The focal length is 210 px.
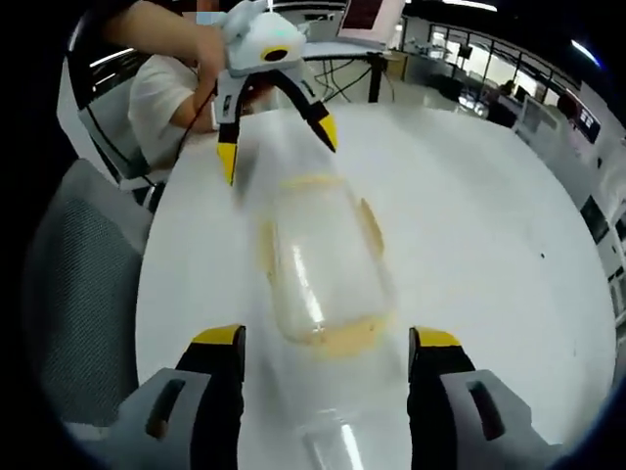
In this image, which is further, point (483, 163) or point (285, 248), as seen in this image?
point (483, 163)

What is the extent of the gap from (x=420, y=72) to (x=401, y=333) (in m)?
4.885

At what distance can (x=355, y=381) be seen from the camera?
5.39 inches

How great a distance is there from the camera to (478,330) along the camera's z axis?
150 mm

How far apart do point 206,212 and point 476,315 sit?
33.5 cm

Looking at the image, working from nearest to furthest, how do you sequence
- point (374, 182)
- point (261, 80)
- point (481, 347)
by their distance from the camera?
1. point (481, 347)
2. point (261, 80)
3. point (374, 182)

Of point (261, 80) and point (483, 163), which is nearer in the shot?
point (261, 80)

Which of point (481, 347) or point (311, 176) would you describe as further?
point (311, 176)

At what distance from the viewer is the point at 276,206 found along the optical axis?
9.33 inches

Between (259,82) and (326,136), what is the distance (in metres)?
0.110

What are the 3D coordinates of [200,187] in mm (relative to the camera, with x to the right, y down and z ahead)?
(-179, -76, 266)

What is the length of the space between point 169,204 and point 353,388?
32.9 cm

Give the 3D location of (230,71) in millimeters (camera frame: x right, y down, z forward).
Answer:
(-92, -171, 147)

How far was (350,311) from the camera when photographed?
17.0cm

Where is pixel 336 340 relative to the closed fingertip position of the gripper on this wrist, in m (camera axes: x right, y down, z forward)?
(0.003, 0.028, 0.029)

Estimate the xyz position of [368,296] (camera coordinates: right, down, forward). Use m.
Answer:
(0.043, 0.051, 0.177)

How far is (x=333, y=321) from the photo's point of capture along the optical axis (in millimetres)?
165

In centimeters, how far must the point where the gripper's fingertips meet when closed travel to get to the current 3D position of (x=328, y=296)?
5.1

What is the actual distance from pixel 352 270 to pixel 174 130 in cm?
51.8

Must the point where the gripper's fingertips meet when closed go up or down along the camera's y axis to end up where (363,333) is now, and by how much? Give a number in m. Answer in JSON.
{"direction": "down", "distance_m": 0.024}

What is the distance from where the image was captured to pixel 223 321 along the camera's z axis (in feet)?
0.540

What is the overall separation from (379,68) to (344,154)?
49.4 cm

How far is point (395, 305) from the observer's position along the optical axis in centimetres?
17.2

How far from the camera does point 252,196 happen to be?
9.78 inches

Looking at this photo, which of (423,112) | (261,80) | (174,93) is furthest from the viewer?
(423,112)

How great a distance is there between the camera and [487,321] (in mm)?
153

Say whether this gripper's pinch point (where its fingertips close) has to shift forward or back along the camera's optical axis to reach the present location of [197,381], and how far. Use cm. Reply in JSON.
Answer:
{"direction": "back", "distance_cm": 7.6}
